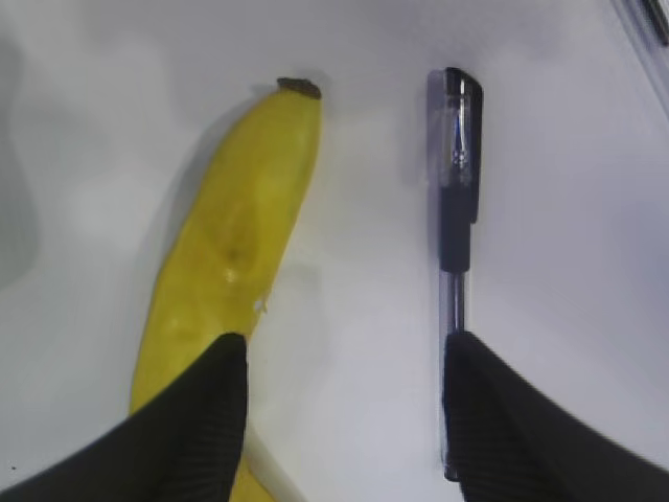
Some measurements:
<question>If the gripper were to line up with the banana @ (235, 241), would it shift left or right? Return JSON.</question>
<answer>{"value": "left"}</answer>
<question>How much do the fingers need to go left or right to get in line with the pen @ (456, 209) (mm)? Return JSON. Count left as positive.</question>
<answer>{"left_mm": -38}</answer>
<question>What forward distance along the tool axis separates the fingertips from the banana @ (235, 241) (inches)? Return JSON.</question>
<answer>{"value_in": 1.6}</answer>
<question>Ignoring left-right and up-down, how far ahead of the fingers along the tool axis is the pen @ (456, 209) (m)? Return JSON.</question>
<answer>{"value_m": 0.065}</answer>
